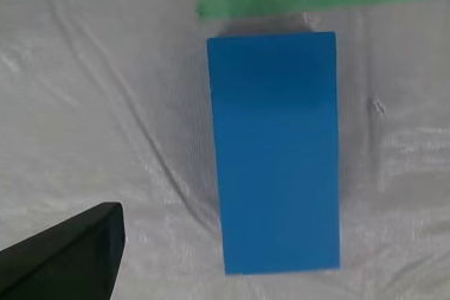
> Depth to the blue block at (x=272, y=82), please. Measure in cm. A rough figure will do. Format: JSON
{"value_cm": 15}
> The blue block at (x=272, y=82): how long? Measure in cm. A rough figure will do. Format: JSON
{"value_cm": 8}
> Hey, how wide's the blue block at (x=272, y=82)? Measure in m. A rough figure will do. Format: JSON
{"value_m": 0.04}
